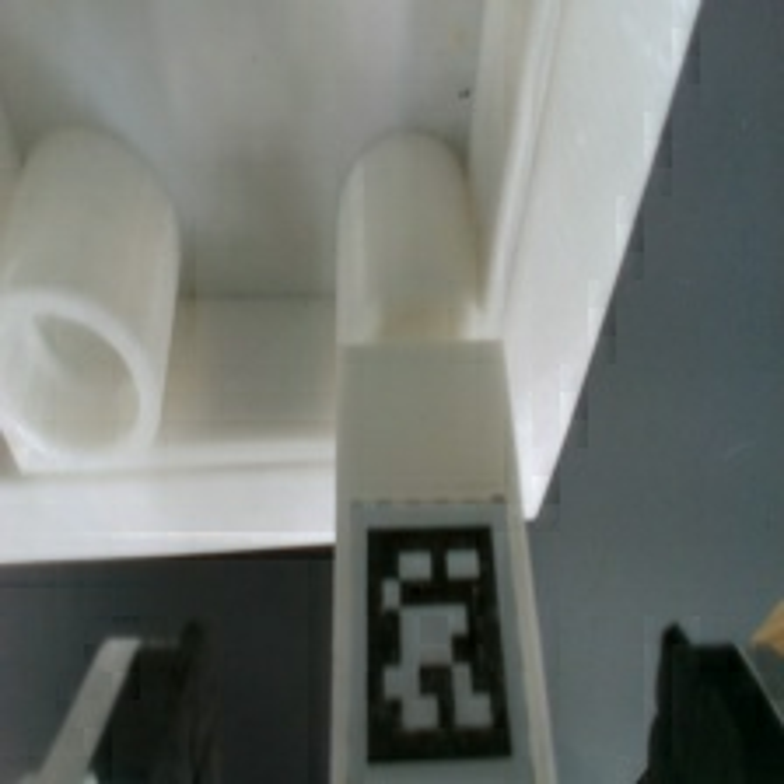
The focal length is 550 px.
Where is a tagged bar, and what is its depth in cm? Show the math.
Position in the image: (435, 596)
Edges: (337, 563), (526, 563)
Apparent size = 526 − 337 = 189 px
Physical size ≈ 3.0 cm
Depth = focal length × physical size / apparent size = 550 × 3.0 / 189 = 8.7 cm
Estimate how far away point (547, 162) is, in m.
0.092
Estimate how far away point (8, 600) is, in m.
0.207
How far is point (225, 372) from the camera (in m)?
0.130
